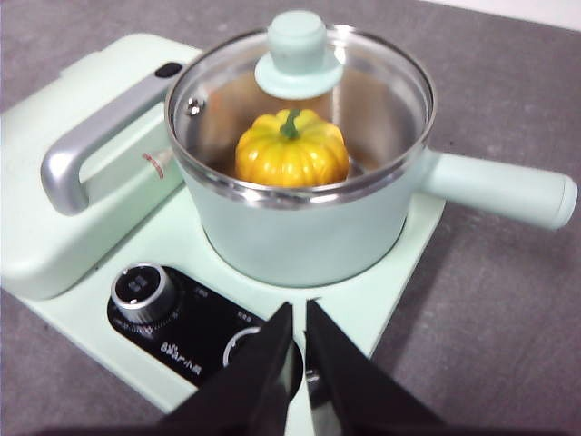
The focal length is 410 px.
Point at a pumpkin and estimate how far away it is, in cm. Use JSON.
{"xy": [290, 151], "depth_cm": 27.4}
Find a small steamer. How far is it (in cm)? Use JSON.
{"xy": [305, 222], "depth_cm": 21.1}
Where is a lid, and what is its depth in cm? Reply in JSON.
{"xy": [300, 64], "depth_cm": 21.4}
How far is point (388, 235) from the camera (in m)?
0.259
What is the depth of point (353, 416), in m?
0.068
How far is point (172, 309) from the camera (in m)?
0.254
